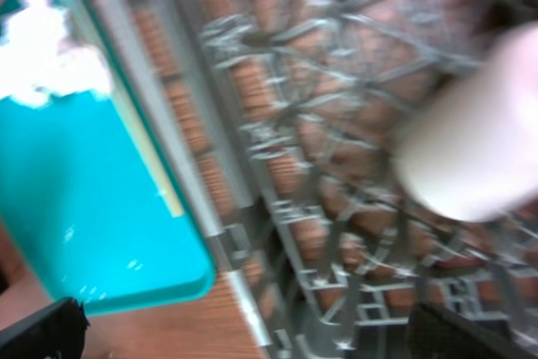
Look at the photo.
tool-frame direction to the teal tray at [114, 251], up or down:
down
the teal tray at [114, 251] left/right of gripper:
left
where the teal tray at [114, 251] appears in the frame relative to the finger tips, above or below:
above
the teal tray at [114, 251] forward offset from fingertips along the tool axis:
11.3 in
